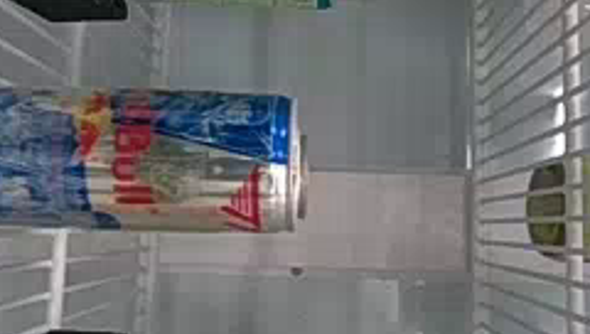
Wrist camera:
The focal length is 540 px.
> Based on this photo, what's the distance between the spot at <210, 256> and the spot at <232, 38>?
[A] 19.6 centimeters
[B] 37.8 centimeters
A
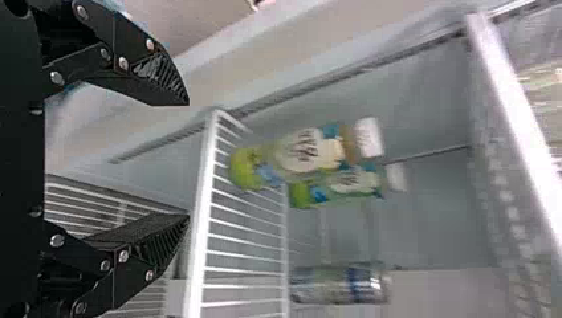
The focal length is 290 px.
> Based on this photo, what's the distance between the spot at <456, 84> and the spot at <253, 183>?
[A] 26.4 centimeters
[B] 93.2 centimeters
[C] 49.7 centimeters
A
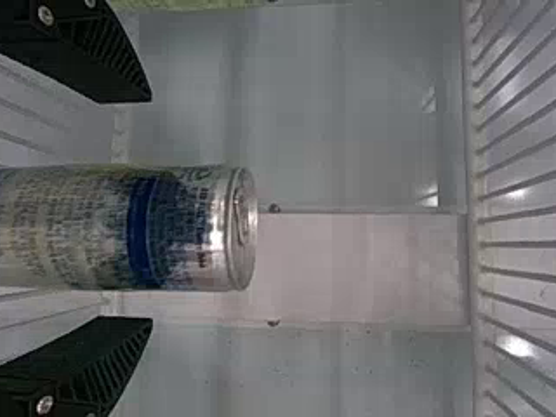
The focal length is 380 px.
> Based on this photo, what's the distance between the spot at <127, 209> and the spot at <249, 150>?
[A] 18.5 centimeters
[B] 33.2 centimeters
A
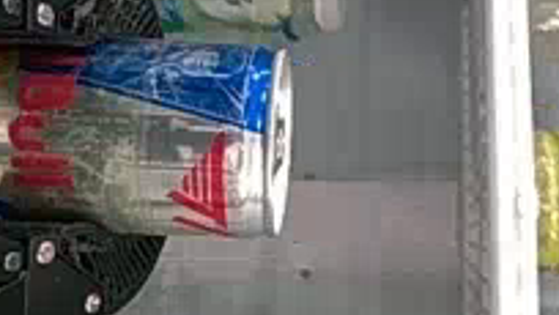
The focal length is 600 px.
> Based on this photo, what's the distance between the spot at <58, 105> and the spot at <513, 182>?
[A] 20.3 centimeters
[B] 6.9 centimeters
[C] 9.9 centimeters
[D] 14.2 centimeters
D
